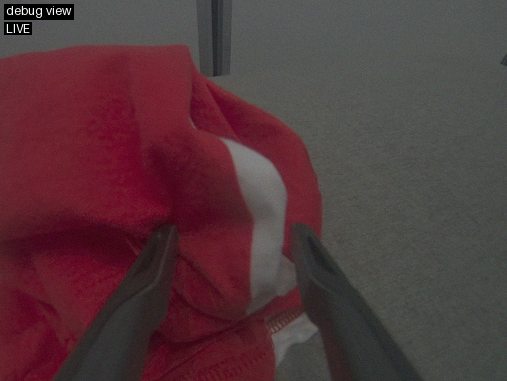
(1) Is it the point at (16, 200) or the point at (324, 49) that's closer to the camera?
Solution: the point at (16, 200)
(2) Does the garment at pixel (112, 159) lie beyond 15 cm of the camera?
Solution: no
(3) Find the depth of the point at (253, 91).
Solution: ~31.3 cm
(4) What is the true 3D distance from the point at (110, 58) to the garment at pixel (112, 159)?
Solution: ~3.6 cm
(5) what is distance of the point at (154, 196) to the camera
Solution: ~9.5 cm
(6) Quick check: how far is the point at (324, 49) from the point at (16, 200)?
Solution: ~75.9 cm
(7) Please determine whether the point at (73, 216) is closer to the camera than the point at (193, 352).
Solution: yes
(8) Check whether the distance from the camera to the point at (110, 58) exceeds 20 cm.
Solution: no
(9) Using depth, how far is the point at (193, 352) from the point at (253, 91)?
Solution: ~25.8 cm
